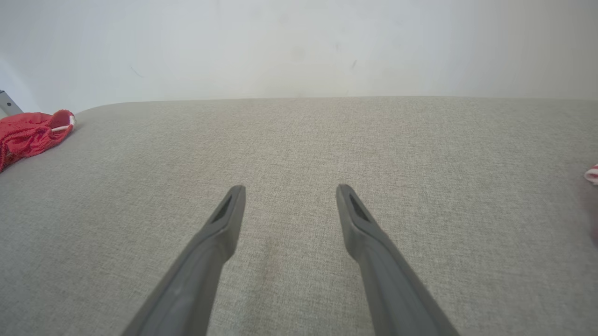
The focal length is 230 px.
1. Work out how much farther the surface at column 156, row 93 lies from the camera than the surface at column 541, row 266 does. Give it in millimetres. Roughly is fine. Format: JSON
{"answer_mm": 500}
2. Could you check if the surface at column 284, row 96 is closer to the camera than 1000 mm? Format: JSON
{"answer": true}
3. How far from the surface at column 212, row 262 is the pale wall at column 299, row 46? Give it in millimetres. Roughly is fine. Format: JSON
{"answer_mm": 451}
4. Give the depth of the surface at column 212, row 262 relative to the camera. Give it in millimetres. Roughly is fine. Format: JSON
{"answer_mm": 73}
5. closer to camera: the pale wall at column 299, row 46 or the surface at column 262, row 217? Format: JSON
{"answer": "surface at column 262, row 217"}
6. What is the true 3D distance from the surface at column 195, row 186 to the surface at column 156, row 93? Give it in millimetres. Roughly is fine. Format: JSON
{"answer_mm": 552}
